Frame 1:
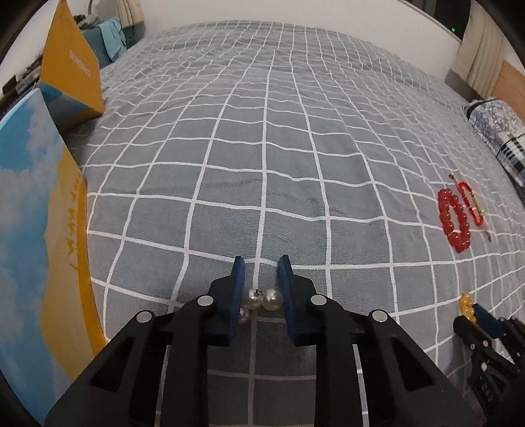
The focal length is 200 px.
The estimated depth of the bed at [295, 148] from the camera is 179 mm.
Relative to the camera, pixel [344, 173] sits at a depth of 165 mm.
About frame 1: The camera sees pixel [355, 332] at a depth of 61 mm.
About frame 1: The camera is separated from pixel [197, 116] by 201 mm.
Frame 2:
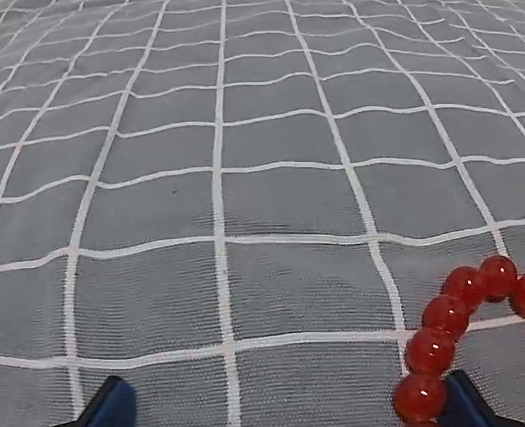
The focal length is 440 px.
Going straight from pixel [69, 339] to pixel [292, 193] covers 87 mm.
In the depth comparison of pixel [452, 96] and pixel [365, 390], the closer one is pixel [365, 390].
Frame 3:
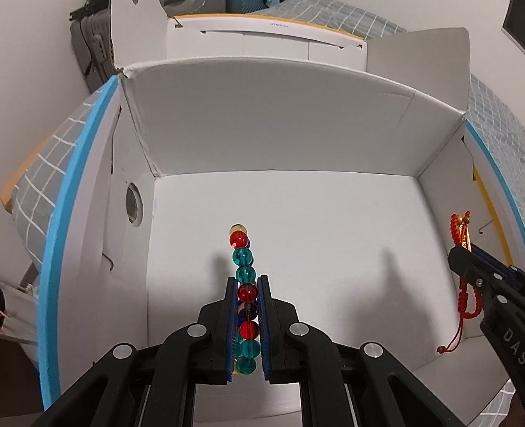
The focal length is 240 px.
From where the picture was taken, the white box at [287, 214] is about 221 mm away.
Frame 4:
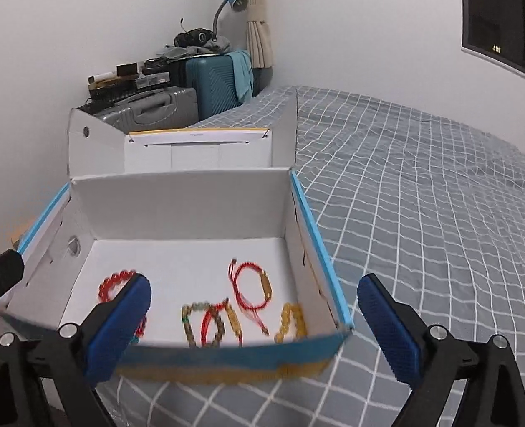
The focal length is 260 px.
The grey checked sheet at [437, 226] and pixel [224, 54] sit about 1068 mm from each other.
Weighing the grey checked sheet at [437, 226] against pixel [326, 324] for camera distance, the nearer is pixel [326, 324].
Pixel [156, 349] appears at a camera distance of 153 mm.
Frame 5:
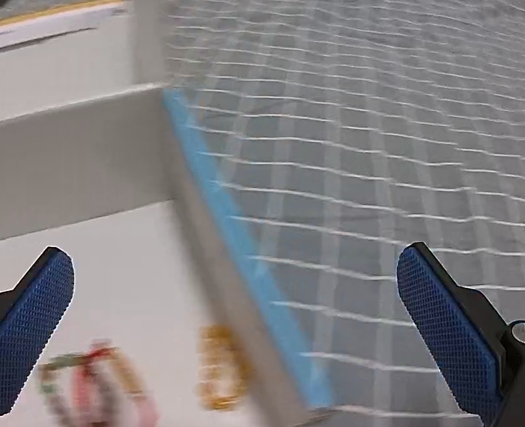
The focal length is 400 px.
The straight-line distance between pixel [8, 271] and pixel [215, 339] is 181 mm.
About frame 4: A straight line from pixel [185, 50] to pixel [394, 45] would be 924 mm long.
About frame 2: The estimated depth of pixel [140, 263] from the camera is 131 mm.
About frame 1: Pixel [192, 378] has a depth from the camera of 40 mm.
